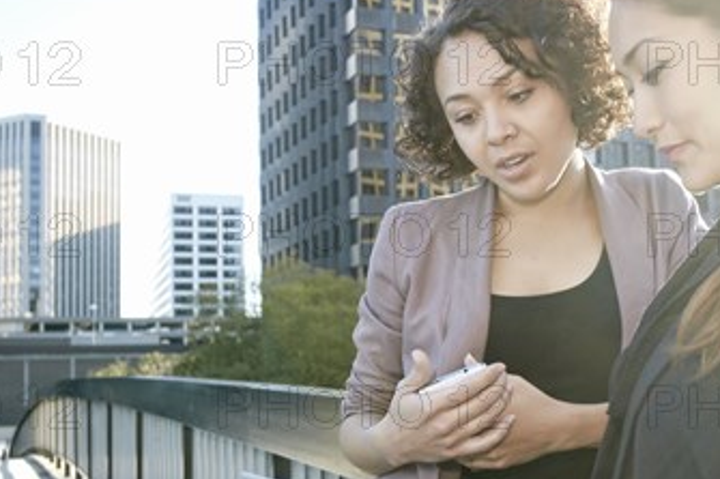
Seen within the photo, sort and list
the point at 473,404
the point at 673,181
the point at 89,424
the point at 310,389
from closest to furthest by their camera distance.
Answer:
the point at 473,404
the point at 673,181
the point at 310,389
the point at 89,424

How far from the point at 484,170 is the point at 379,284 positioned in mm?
318

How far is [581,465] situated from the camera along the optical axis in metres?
1.80

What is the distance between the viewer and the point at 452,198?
1989 mm

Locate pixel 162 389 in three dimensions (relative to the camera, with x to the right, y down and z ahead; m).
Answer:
(-1.05, 0.80, 5.27)

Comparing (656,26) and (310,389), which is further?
(310,389)

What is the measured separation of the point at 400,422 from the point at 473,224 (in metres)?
0.48

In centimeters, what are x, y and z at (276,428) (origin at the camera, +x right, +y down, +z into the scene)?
(-25, 58, 300)

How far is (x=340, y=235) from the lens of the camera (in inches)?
2410

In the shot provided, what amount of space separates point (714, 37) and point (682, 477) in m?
0.53

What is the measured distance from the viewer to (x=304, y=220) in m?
68.0

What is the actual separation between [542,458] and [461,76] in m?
0.76

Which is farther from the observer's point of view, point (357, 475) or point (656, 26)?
point (357, 475)

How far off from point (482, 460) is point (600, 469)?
1.65 feet

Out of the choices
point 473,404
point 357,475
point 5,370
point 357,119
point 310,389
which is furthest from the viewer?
point 5,370

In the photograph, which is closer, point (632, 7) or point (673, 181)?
point (632, 7)

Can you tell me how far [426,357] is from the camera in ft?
5.44

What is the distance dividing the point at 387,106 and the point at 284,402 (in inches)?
2289

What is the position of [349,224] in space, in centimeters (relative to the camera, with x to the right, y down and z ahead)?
(-62, -91, 6096)

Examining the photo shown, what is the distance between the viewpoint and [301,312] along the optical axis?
46.1m

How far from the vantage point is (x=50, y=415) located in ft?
47.6

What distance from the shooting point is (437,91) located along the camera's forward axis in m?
2.11

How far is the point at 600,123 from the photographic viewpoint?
2074 mm
